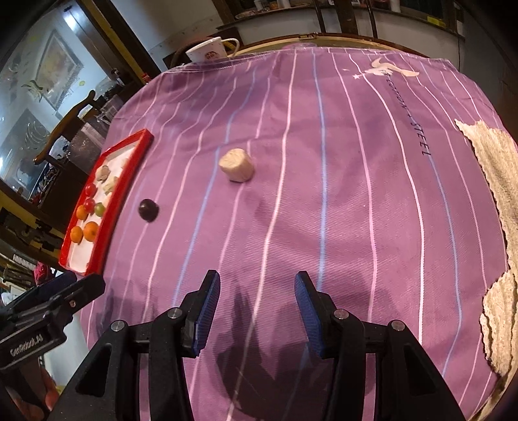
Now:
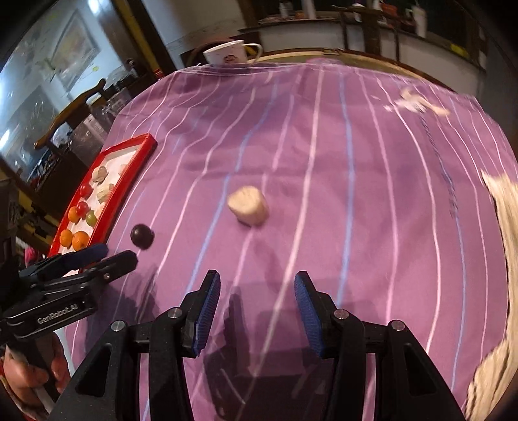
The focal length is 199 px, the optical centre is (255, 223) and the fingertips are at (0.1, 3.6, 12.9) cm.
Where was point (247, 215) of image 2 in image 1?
[236, 171]
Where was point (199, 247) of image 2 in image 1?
[198, 209]
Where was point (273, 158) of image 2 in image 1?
[256, 129]
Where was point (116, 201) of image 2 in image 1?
[121, 190]
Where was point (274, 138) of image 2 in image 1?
[256, 114]
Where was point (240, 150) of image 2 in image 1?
[227, 127]
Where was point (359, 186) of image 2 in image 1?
[331, 139]
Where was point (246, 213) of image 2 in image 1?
[234, 168]
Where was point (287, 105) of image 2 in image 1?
[266, 86]
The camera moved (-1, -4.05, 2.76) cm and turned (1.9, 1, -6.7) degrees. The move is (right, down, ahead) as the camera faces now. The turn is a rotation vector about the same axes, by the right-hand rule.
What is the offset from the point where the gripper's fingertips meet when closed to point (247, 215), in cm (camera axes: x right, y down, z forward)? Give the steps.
In image 1: (236, 171)
Lens distortion: small
With the camera's turn undone = (236, 171) rotated by (-1.9, -1, 6.7) degrees = (238, 176)
Shift in y = 176 - 215 = -39 px
Pixels from centre = 176 - 223 = -47 px
Depth = (focal length * move down - pixels from centre * move ahead) / shift = (199 * (-4.05) - (-47) * 2.76) / (-39) = (-805.95 - (-129.72)) / (-39) = -676.23 / (-39) = 17.3 cm
Right of the camera = (x - centre x) * depth / focal length = (247 - 255) * 17.3 / 199 = -0.7 cm
Down from the camera = (y - centre y) * depth / focal length = (215 - 223) * 17.3 / 199 = -0.7 cm
From the fingertips = (right, down, depth) - fingertips = (-0.7, -0.7, 17.3) - (0.1, 3.6, 12.9) = (-0.8, -4.3, 4.4) cm
Between the fingers? no
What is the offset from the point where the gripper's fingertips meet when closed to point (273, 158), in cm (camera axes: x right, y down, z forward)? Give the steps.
In image 1: (256, 129)
Lens distortion: too large to triangulate
Depth ~ 21.5 cm
Right of the camera ~ 2.0 cm
Down from the camera ~ -7.3 cm
From the fingertips = (right, down, depth) - fingertips = (2.0, -7.3, 21.5) - (0.1, 3.6, 12.9) = (1.9, -10.9, 8.6) cm
Between the fingers? no
